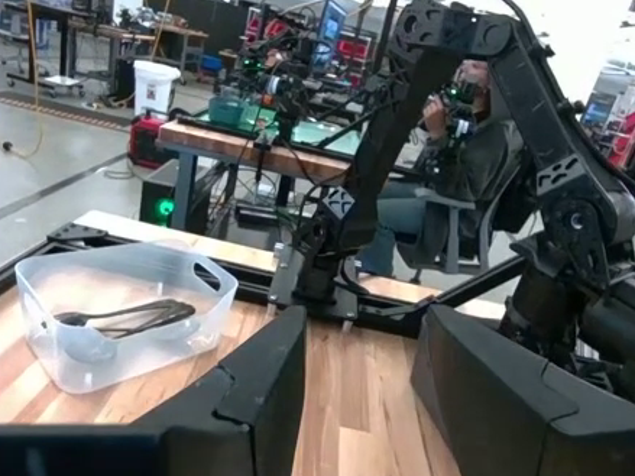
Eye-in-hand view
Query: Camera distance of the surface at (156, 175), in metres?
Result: 2.191 m
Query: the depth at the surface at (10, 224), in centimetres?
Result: 251.1 cm
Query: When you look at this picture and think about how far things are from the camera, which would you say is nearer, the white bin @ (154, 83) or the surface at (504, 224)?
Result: the surface at (504, 224)
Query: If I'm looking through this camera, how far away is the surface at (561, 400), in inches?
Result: 2.4 in
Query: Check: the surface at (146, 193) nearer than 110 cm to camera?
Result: no
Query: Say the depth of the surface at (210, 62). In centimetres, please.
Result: 497.3 cm
